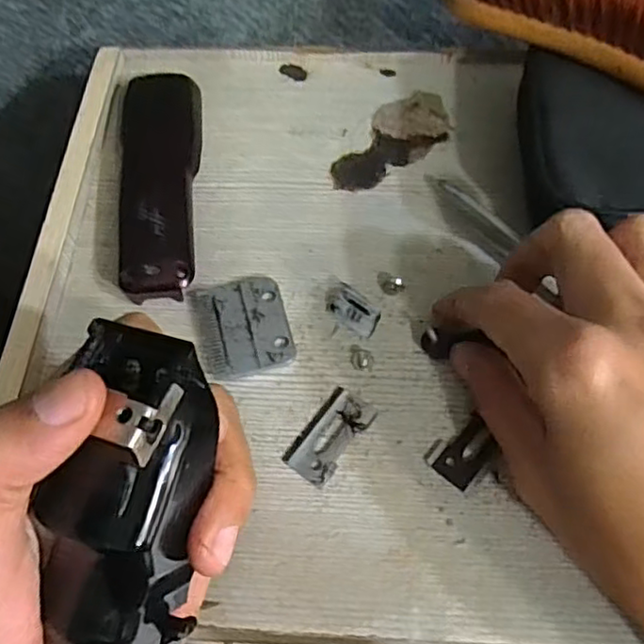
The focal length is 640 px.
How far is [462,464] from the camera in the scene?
25.9 cm

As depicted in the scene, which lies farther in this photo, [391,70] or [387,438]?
[391,70]

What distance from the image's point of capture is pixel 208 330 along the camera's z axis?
28.7cm

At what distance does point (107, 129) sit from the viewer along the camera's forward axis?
0.34 meters

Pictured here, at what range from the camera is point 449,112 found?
0.34 m

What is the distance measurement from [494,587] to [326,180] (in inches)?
7.94

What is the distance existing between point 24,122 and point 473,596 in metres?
0.43

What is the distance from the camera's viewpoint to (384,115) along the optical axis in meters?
0.34

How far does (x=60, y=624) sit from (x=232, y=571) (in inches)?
2.81

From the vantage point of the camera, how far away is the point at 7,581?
165 millimetres

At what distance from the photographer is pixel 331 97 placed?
0.35 meters

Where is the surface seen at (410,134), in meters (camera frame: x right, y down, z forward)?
(0.046, -0.099, 0.338)

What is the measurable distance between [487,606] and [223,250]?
190 mm

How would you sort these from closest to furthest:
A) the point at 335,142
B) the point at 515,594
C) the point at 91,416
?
1. the point at 91,416
2. the point at 515,594
3. the point at 335,142

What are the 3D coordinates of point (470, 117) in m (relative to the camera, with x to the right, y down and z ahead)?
(0.079, -0.109, 0.342)

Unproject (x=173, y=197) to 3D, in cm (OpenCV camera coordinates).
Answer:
(-7.1, -6.0, 30.7)

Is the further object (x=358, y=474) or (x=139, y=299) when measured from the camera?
(x=139, y=299)

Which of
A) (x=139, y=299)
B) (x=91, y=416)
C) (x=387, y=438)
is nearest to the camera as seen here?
(x=91, y=416)

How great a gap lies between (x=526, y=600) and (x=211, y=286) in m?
0.18

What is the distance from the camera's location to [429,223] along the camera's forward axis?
0.31 m

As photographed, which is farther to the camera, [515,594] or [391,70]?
[391,70]

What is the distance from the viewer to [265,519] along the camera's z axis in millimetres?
252

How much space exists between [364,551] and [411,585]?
0.02 m
